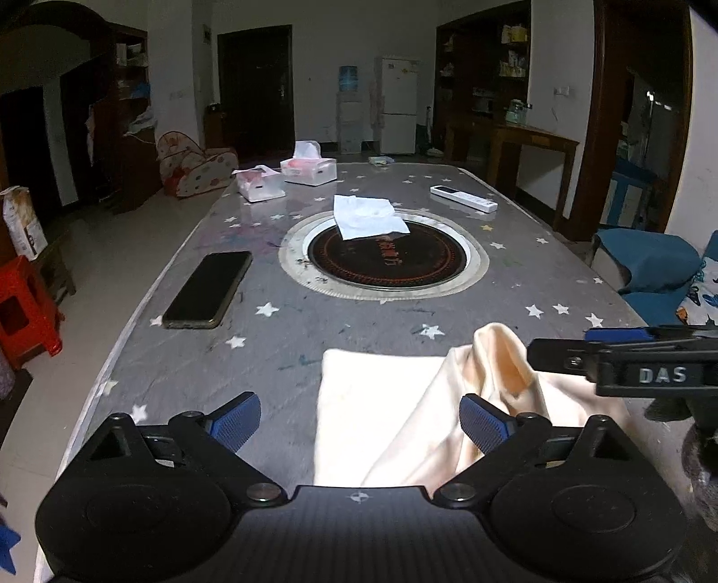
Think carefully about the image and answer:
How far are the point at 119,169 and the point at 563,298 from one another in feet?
12.613

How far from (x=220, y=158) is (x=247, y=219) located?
2.948 m

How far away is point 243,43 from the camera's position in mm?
3210

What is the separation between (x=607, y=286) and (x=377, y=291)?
0.373 metres

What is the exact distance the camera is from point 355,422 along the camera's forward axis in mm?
244

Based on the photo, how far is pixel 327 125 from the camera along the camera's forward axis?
4173 mm

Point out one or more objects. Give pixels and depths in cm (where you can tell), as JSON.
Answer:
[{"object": "red stool", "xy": [25, 310]}, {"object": "folded white garment", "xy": [368, 215], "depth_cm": 57.9}, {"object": "black phone", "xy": [209, 289], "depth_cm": 38.5}, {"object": "white remote", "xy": [465, 198], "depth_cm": 65.0}, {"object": "round black hotplate inset", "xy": [386, 260], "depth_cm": 46.6}, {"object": "cream cloth", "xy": [386, 417], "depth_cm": 24.8}]

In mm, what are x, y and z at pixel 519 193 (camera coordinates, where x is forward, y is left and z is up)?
(2741, -1490, 1148)

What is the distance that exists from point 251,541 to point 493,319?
354mm

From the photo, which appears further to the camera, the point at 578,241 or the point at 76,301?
the point at 578,241

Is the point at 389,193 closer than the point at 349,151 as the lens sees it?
Yes

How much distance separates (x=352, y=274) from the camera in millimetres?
433

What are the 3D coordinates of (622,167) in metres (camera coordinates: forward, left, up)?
(2.075, -2.341, 1.322)

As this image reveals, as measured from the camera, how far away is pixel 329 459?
216mm

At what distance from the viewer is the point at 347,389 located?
0.269 metres

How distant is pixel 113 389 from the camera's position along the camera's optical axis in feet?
0.860

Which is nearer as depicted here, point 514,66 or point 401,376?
point 401,376

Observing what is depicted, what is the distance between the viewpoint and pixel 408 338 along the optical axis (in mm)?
330
